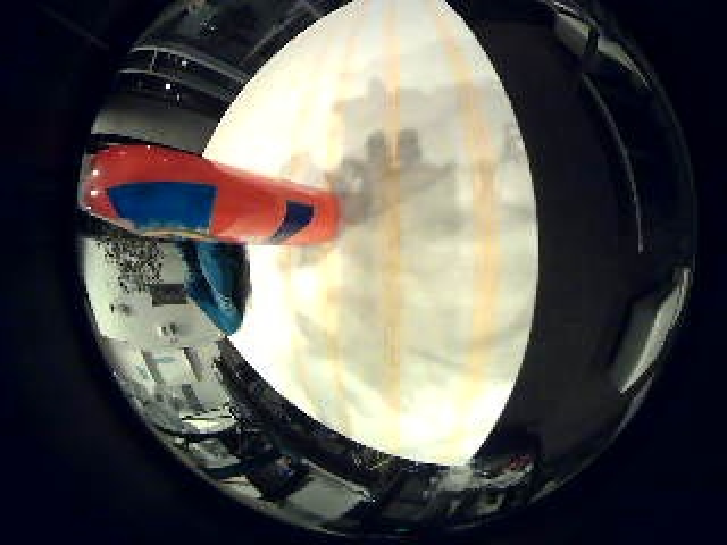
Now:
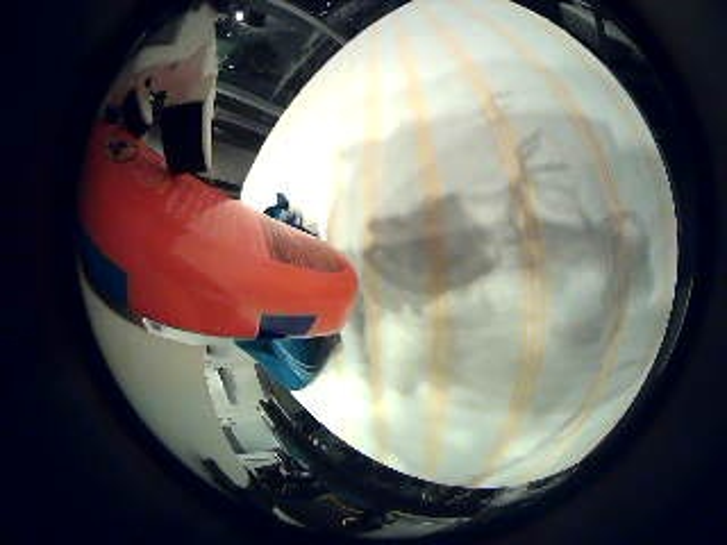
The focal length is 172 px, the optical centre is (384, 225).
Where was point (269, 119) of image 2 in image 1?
[234, 86]
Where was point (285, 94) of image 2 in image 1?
[255, 60]
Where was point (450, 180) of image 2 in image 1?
[300, 172]
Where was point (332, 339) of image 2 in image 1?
[246, 283]
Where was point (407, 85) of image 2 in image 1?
[307, 89]
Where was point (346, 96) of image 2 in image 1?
[276, 90]
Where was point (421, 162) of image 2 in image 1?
[291, 157]
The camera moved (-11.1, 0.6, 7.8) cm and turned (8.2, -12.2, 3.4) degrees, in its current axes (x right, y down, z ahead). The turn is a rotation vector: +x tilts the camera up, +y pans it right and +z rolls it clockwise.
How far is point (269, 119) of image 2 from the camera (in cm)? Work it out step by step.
Same point in image 1: (234, 86)
Lens distortion: too large to triangulate
Estimated depth ~ 224.7 cm
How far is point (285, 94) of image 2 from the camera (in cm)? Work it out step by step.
Same point in image 1: (255, 60)
Lens distortion: too large to triangulate
Estimated depth ~ 232.3 cm
